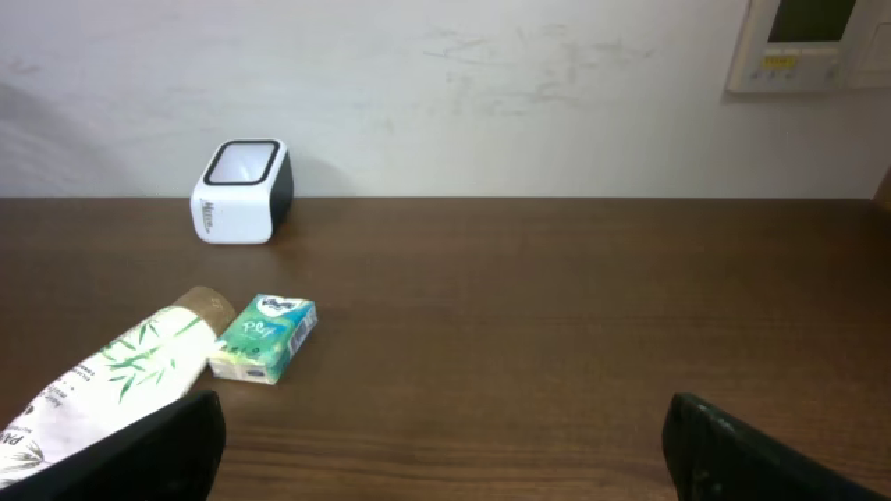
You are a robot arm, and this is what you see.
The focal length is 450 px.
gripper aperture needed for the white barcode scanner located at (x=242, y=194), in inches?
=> about 4 inches
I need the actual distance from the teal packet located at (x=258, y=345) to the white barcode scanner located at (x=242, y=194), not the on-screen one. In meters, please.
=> about 0.23 meters
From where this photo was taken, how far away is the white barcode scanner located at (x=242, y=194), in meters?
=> about 0.49 meters
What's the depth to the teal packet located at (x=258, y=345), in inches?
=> about 13 inches
